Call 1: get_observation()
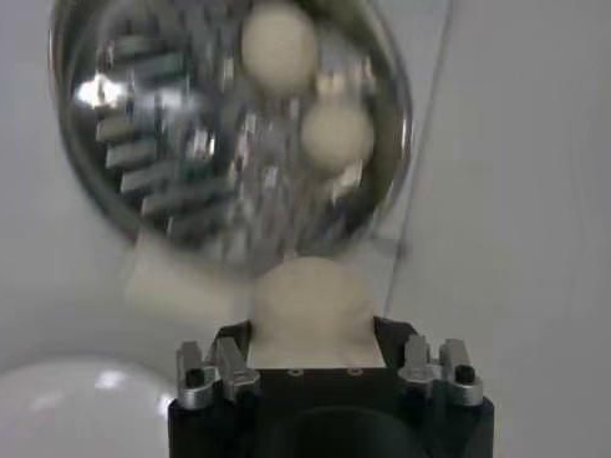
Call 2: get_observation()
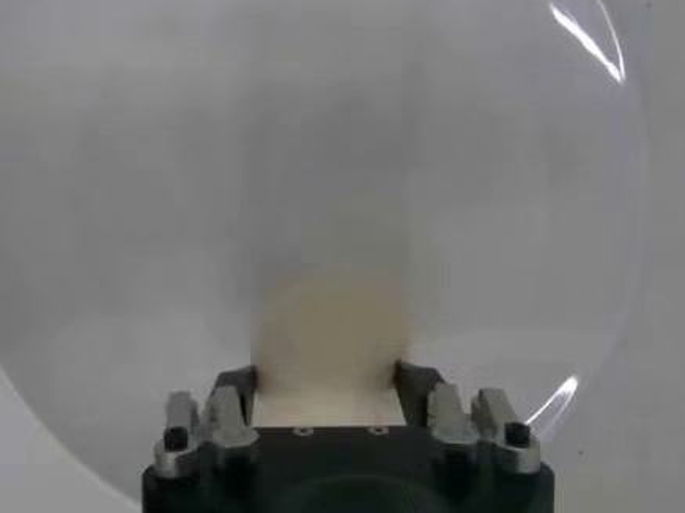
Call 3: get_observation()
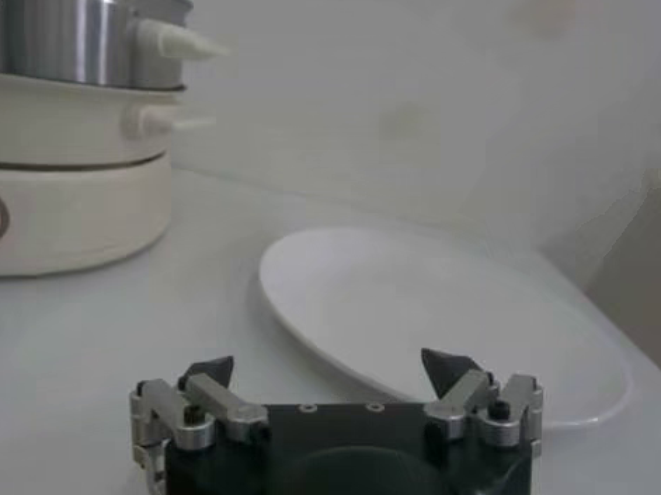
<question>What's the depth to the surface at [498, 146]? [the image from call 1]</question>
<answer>roughly 59 cm</answer>
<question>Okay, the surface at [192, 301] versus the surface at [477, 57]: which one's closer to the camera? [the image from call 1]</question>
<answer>the surface at [192, 301]</answer>
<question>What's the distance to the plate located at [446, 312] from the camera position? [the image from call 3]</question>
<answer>roughly 44 cm</answer>
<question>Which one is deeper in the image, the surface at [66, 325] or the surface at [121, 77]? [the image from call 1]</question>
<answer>the surface at [66, 325]</answer>
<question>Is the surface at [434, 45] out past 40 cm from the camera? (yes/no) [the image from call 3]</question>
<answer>yes</answer>
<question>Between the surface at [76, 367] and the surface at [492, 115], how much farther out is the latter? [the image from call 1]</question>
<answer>roughly 19 cm</answer>
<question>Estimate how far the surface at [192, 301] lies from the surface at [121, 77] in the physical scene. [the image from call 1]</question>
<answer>roughly 25 cm</answer>
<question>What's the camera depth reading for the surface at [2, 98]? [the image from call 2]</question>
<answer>roughly 20 cm</answer>
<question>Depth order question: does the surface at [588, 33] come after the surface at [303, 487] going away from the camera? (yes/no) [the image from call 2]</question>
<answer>yes</answer>
